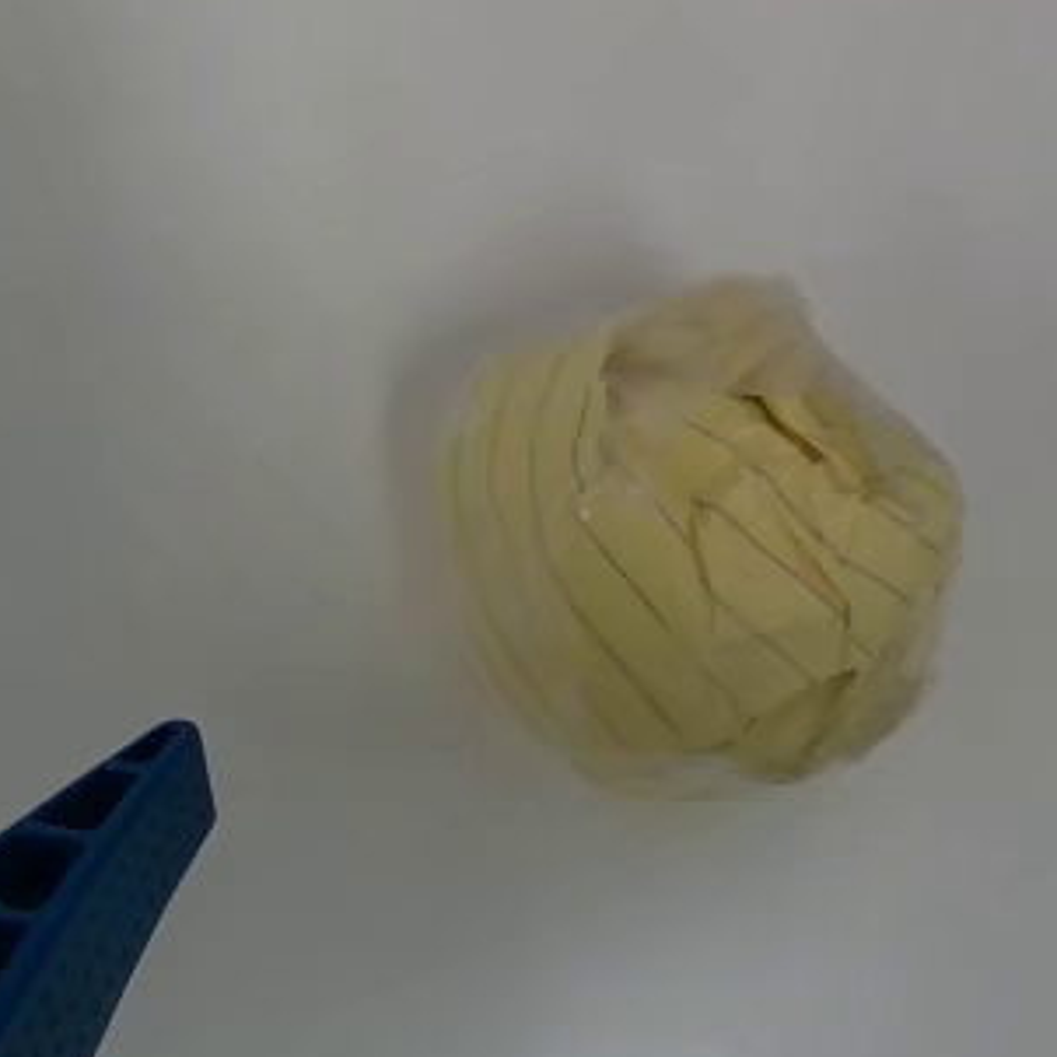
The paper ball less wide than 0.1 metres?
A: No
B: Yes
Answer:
B: Yes
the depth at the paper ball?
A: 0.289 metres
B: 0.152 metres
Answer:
B: 0.152 metres
